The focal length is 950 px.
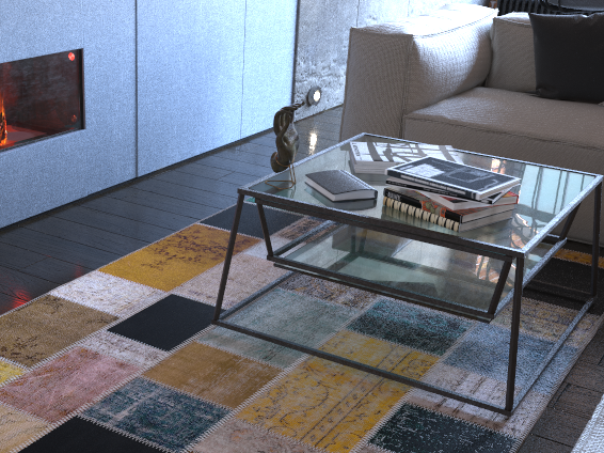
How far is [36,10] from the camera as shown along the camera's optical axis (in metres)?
3.17

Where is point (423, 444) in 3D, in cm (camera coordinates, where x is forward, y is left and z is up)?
(211, -27, -49)

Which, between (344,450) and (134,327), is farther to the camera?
(134,327)

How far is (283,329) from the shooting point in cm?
262

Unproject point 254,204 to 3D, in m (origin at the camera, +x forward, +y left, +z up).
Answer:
(3.63, 0.18, 0.08)

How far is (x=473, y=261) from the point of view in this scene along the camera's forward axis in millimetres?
2685

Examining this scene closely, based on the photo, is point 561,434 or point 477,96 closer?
point 561,434

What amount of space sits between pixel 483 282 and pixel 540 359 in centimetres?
26

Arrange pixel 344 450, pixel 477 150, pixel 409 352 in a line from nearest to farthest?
pixel 344 450 < pixel 409 352 < pixel 477 150

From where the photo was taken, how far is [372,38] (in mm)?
3621

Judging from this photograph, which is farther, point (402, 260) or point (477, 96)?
point (477, 96)

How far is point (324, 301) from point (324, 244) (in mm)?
189

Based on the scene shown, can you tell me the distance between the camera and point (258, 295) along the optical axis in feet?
9.12

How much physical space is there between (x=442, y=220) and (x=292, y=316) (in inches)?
24.0

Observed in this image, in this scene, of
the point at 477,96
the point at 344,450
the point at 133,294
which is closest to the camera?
the point at 344,450

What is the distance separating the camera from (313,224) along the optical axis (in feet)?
11.3

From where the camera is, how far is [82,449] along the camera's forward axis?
1994mm

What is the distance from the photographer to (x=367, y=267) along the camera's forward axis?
8.50 feet

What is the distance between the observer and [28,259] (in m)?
3.01

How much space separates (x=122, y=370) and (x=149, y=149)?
1707 mm

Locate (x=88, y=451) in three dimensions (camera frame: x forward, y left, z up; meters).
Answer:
(1.99, 0.46, -0.48)

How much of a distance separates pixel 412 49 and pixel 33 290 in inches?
66.2

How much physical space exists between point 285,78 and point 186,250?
73.4 inches
